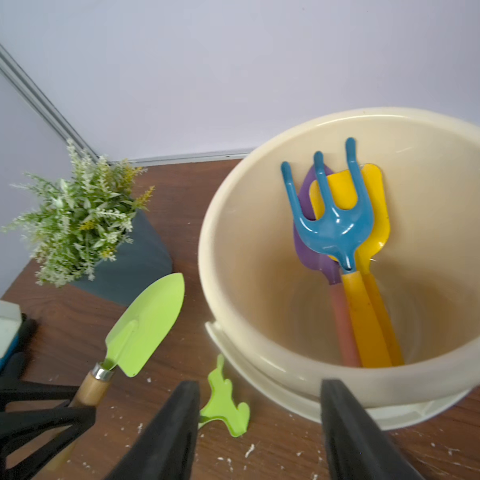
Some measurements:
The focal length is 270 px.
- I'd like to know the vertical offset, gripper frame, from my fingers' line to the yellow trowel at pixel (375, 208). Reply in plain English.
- Just 0.3 inches up.
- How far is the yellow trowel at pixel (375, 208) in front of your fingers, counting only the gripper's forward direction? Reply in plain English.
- 6.2 inches along the approach axis.
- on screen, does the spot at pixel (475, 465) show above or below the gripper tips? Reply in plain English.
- The spot at pixel (475, 465) appears below the gripper tips in the photo.
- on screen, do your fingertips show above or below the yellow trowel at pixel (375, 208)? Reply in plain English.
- The fingertips appear below the yellow trowel at pixel (375, 208) in the picture.
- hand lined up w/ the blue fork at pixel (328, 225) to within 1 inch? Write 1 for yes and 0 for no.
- 0
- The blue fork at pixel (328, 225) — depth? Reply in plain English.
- Approximately 8.7 inches.
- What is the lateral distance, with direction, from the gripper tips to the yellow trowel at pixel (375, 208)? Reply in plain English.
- Around 4.3 inches right.
